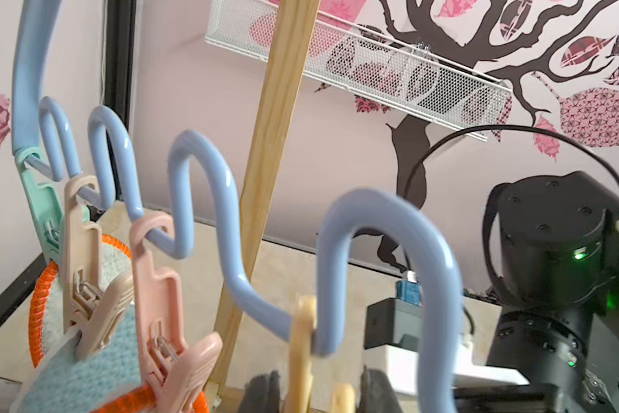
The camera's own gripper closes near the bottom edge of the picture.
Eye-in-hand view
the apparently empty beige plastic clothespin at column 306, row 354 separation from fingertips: 2 centimetres
